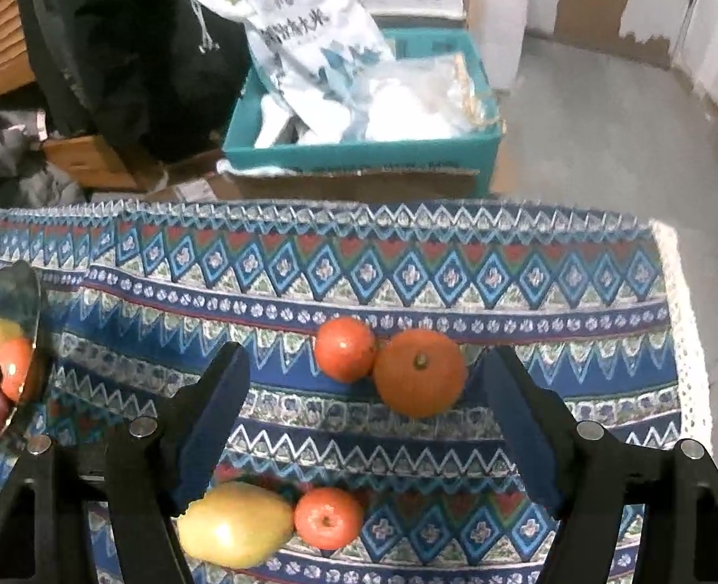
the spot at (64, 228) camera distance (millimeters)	391
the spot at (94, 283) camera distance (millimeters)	326
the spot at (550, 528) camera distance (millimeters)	222
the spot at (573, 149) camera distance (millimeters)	863
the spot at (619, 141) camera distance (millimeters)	864
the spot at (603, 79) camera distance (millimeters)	1004
